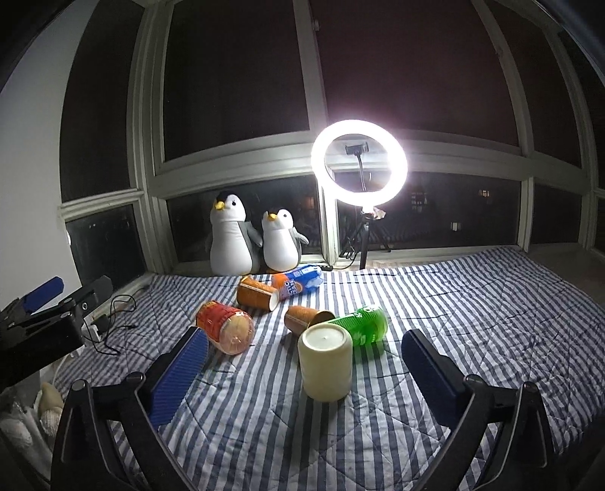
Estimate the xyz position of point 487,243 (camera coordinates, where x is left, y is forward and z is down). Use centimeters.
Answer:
(-81.7, 79.6, -8.1)

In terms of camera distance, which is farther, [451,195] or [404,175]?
[451,195]

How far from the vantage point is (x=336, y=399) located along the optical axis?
0.971ft

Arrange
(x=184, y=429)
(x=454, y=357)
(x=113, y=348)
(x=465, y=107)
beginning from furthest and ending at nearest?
(x=465, y=107) → (x=113, y=348) → (x=454, y=357) → (x=184, y=429)

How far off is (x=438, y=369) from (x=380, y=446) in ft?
0.77

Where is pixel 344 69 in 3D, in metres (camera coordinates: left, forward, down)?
(-0.145, 0.617, -0.691)

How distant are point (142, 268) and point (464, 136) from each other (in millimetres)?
1452

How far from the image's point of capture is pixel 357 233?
30.34 inches

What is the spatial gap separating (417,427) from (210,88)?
1127 millimetres

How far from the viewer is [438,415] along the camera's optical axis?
0.213 feet

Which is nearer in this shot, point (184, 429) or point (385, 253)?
point (184, 429)

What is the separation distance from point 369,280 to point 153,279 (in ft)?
2.58

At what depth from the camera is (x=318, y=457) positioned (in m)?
0.21

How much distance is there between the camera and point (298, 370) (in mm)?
365

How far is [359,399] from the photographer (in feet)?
0.95

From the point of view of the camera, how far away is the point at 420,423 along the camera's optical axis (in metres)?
0.23

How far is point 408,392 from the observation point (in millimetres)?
283
